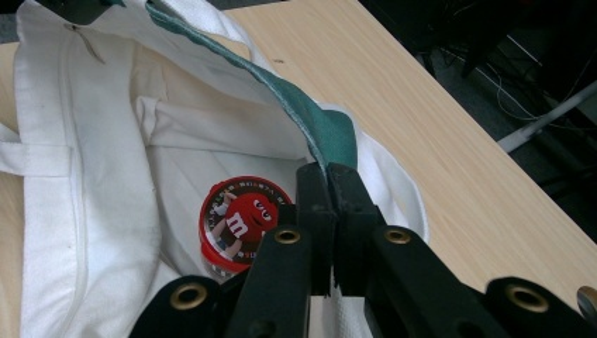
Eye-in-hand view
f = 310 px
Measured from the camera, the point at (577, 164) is 154.7 cm away.
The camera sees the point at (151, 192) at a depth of 25.6 cm.
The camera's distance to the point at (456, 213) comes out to 34.9 cm.
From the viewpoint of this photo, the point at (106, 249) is 21.1 cm away.
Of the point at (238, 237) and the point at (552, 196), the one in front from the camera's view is the point at (238, 237).
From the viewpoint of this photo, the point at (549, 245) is 36.1 cm away.
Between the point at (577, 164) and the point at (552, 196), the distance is 35.2 cm.
